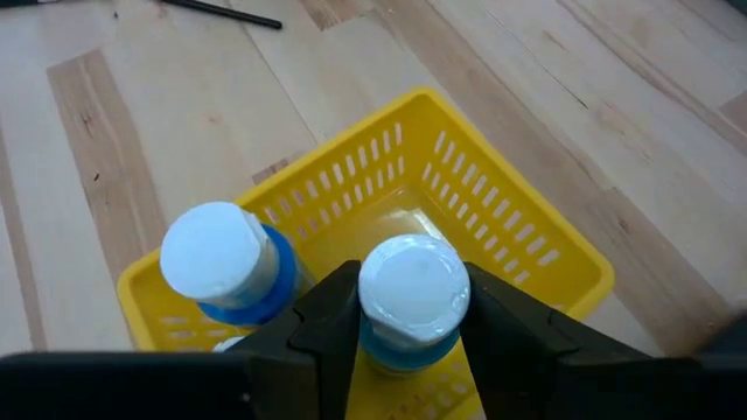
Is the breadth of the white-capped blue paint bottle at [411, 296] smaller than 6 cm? yes
